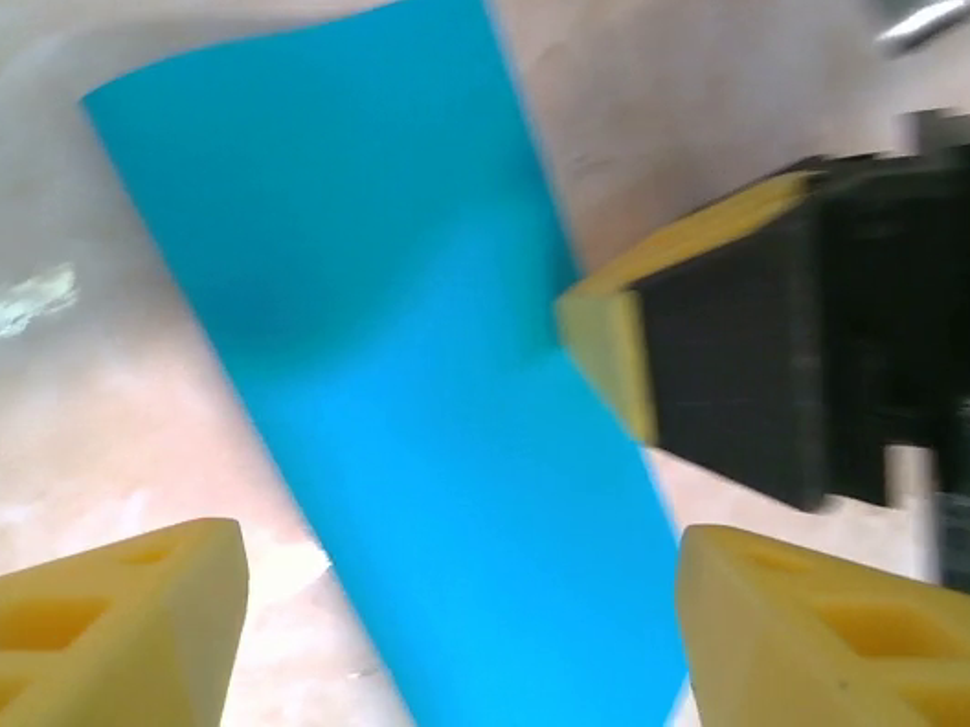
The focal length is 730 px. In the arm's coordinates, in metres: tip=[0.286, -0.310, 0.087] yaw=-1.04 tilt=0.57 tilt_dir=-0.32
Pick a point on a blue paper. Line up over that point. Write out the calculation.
Blue paper: at (335, 184)
Spot straight below the gripper: (316, 416)
Gap right in the picture ~ 0.005 m
Gap up in the picture ~ 0.052 m
Picture right, in the arm's axes = (cos(yaw), sin(yaw)) = (cos(-1.04), sin(-1.04)) = (0.506, -0.862)
Picture up, in the arm's axes = (-sin(yaw), cos(yaw)) = (0.862, 0.506)
Move = gap right * picture right + gap up * picture up = 0.005 * (0.506, -0.862) + 0.052 * (0.862, 0.506) = (0.047, 0.022) m
Goal = tip + move = (0.286, -0.310) + (0.047, 0.022) = (0.333, -0.288) m
Length of the move = sqrt(0.047**2 + 0.022**2) = 0.052 m
Lined up already (within 0.02 m)? 0.052 >= 0.02, so no
